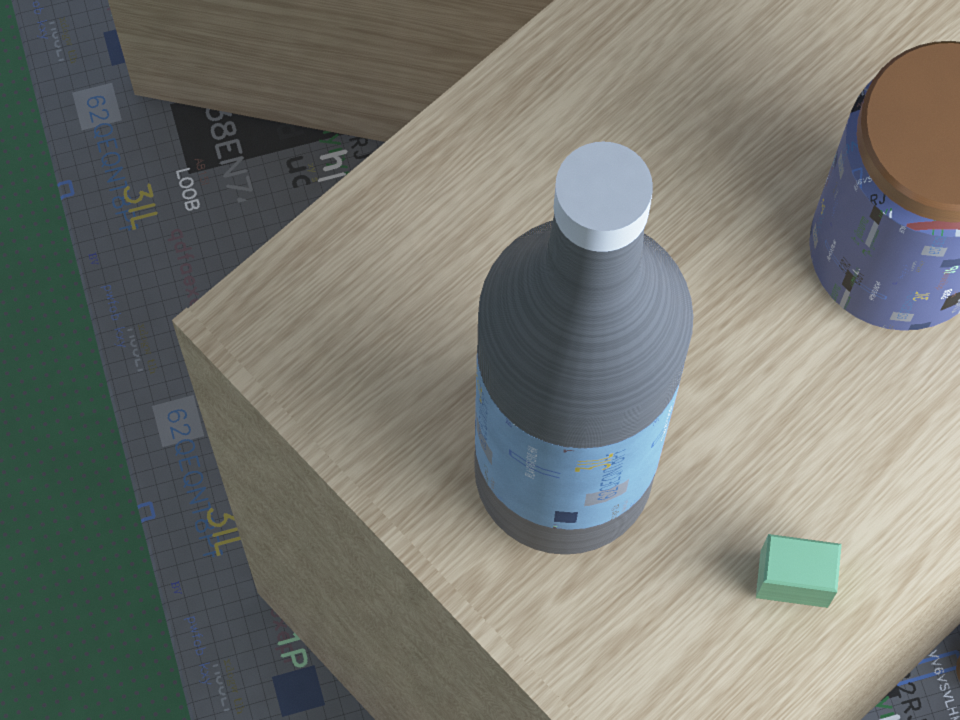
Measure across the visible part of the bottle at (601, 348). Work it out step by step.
Real span ≈ 7.3 cm
Opposite edges: (477, 344), (687, 351)
Span in pixels = sqrt((687 - 477)^2 + (351 - 344)^2) = 210 px
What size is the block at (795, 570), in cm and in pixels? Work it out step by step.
Real span ≈ 3.2 cm
Opposite edges: (759, 565), (838, 576)
Span in pixels = sqrt((838 - 759)^2 + (576 - 565)^2) = 80 px
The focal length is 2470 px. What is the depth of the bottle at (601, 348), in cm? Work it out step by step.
Depth = focal length * real span / span in pixels = 2470 * 7.3 / 210 = 85.9 cm
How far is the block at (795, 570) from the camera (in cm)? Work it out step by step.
Depth = focal length * real span / span in pixels = 2470 * 3.2 / 80 = 98.8 cm
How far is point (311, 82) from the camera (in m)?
1.563
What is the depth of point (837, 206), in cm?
100.6
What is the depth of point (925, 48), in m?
0.966
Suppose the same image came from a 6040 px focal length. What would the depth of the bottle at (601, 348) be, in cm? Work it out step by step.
Depth = focal length * real span / span in pixels = 6040 * 7.3 / 210 = 210.0 cm
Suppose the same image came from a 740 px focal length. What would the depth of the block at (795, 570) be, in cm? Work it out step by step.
Depth = focal length * real span / span in pixels = 740 * 3.2 / 80 = 29.6 cm
